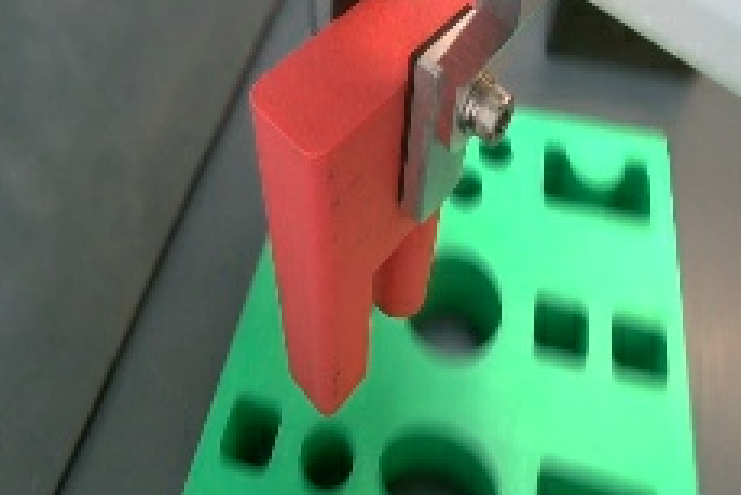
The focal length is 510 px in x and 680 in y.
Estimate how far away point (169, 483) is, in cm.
29.4
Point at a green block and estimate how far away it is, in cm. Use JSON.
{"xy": [538, 393], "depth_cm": 25.1}
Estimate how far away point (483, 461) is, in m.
0.24
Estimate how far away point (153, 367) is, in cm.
32.8
